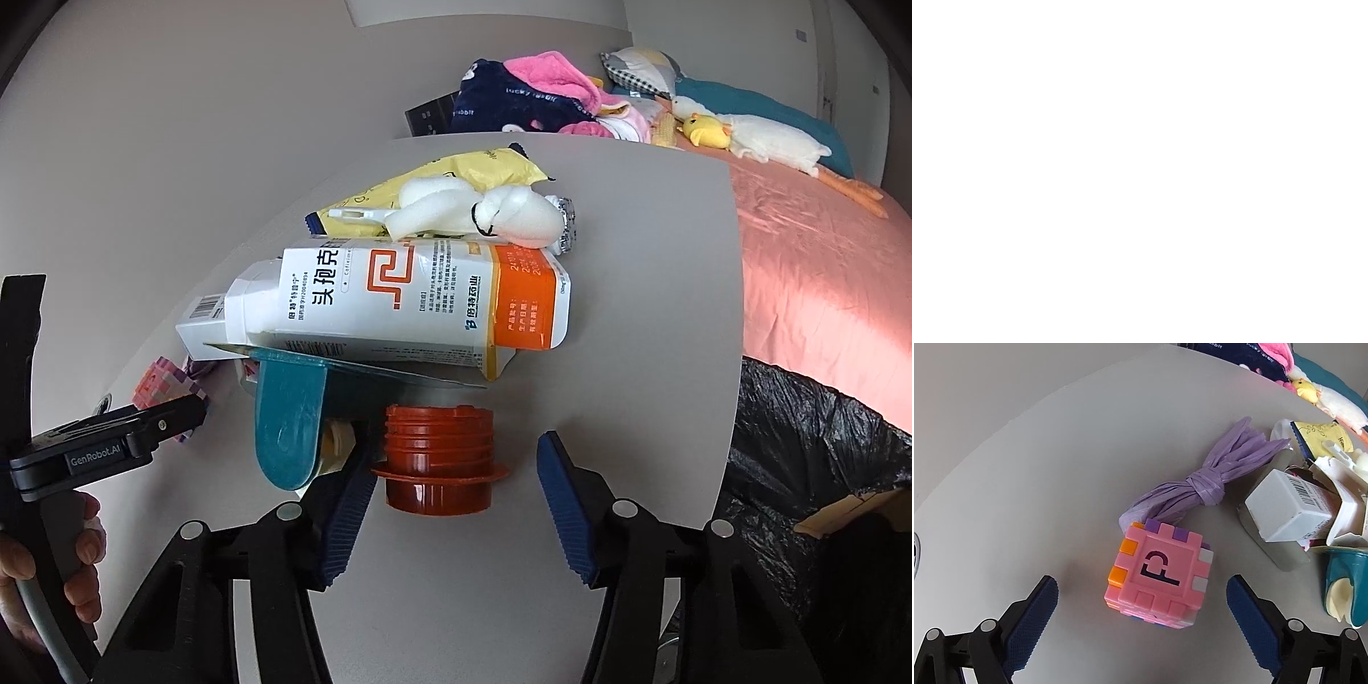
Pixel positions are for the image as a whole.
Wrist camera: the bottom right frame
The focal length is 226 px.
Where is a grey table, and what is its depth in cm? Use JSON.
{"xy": [997, 473], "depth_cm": 15.3}
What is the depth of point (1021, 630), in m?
0.070
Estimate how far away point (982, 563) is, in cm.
11.6
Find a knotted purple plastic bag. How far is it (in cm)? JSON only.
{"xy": [1201, 485], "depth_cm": 12.9}
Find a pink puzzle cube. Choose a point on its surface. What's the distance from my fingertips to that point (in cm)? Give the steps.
Where the fingertips would meet: pixel (1144, 582), depth ≈ 13.1 cm
Pink puzzle cube: pixel (1154, 582), depth ≈ 8.4 cm
Ahead = object depth - fingertip depth = 8.4 - 13.1 = -4.7 cm
Right of the fingertips ≈ 0.4 cm
Down from the fingertips ≈ -1.3 cm
Straight-line distance = √(ahead² + right² + down²) = √((-4.7)² + 0.4² + (-1.3)²) = 4.9 cm
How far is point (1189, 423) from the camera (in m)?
0.199
